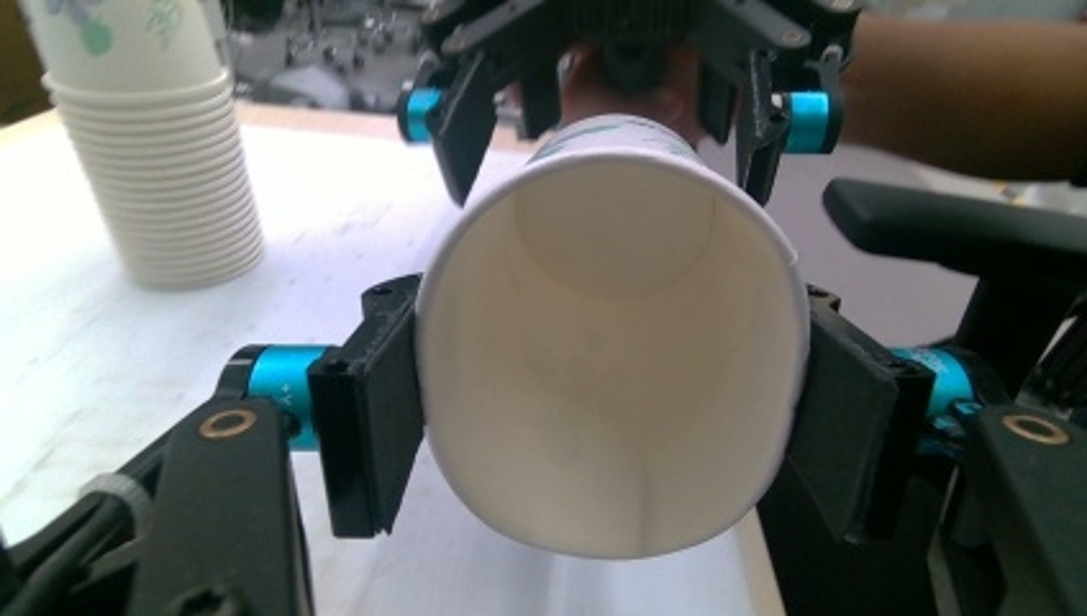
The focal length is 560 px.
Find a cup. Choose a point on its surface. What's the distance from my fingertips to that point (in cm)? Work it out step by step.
Where the fingertips would meet: at (591, 344), depth ≈ 11.4 cm
Cup: at (603, 373), depth ≈ 12.4 cm
Ahead = object depth - fingertip depth = 12.4 - 11.4 = 1.0 cm
Right of the fingertips ≈ 0.4 cm
Down from the fingertips ≈ 0.7 cm
Total distance = √(ahead² + right² + down²) = √(1.0² + 0.4² + 0.7²) = 1.3 cm
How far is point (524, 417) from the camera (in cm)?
11.0
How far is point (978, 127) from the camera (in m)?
0.310
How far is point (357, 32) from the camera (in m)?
3.247
